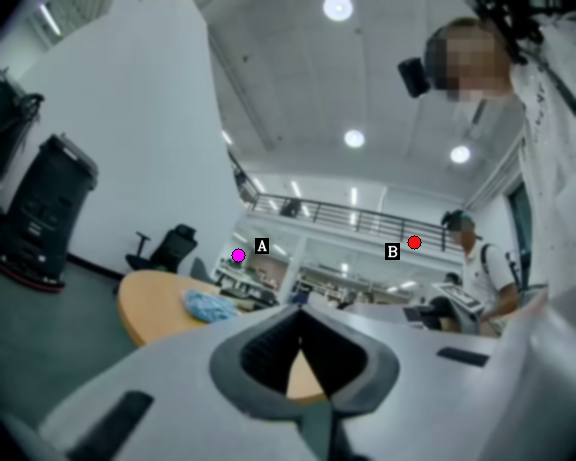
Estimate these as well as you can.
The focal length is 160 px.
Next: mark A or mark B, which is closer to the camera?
Mark B

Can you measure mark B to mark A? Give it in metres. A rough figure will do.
~6.3 m

